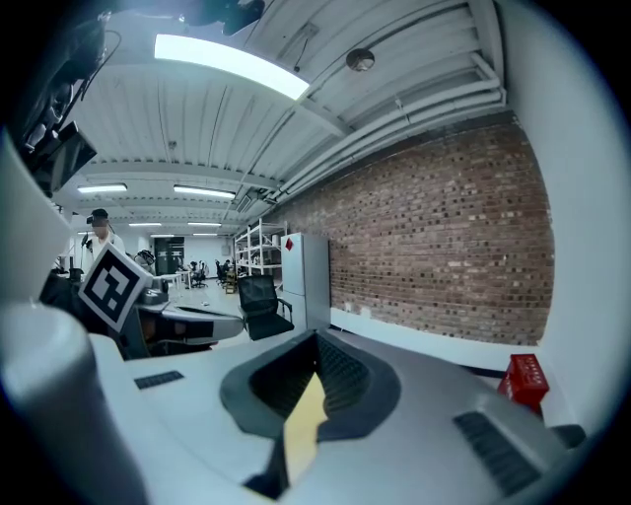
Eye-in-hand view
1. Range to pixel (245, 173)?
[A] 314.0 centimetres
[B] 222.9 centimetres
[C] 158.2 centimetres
B
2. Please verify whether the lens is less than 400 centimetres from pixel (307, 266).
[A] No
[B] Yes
B
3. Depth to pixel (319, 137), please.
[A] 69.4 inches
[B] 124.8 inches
A
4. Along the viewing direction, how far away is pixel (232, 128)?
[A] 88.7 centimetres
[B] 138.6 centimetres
B
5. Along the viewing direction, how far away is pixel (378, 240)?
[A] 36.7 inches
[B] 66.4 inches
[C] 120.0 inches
B
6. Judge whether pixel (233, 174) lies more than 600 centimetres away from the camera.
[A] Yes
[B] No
B
